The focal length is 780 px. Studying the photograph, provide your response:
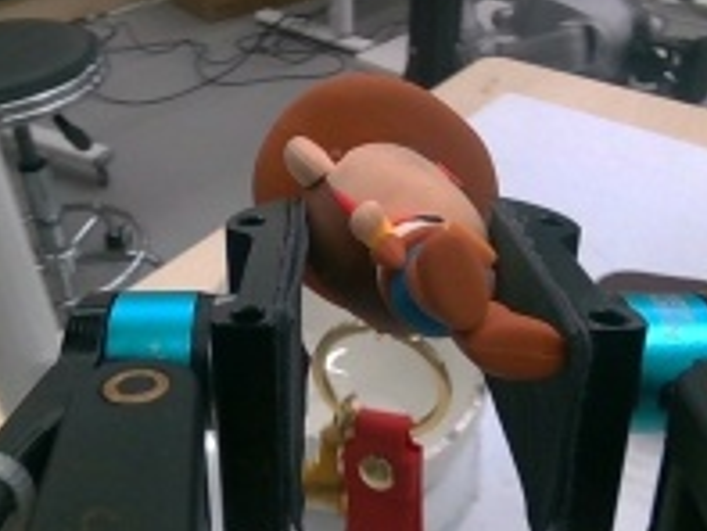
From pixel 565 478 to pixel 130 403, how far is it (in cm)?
4.8

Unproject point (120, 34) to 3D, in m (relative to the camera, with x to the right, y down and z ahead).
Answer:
(-0.760, -0.753, 2.497)

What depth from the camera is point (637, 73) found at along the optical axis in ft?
6.439

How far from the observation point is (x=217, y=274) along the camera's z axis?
551 mm

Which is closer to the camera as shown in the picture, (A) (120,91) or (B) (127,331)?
(B) (127,331)

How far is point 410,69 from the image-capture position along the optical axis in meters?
1.561

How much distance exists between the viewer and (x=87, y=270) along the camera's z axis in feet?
4.807

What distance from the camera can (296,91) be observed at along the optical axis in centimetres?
215.5

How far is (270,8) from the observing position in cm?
264.7

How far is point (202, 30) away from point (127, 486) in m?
2.617

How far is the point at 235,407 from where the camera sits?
0.268 ft

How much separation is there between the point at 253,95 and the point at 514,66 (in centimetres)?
139.1

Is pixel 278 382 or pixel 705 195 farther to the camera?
pixel 705 195

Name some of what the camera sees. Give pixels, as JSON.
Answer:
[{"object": "gold ring", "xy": [375, 367]}, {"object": "small doll figure keychain", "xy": [410, 249]}]

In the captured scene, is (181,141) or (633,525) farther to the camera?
(181,141)

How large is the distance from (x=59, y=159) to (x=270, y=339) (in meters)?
1.882

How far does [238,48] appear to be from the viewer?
2403mm

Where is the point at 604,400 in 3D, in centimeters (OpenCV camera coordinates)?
(2.6, 1.4, 8.2)
